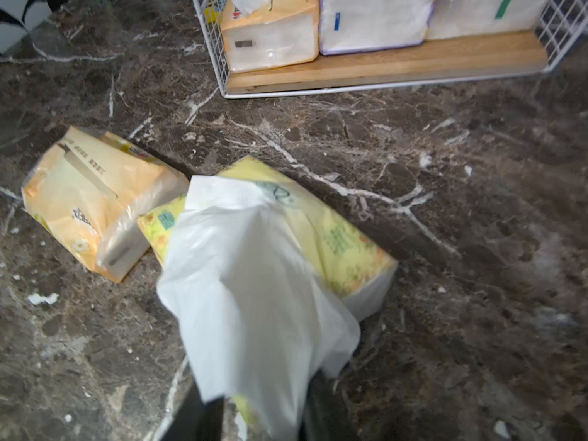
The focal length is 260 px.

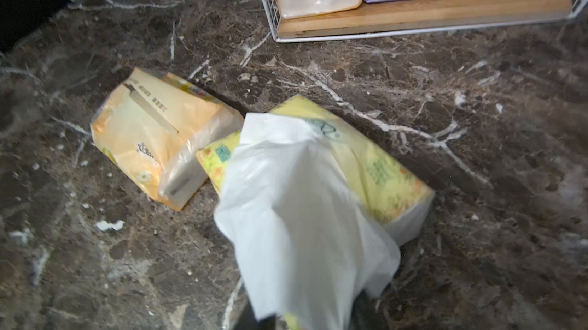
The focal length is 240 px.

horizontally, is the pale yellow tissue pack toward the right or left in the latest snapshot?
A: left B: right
A
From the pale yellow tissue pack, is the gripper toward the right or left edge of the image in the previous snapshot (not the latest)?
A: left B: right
B
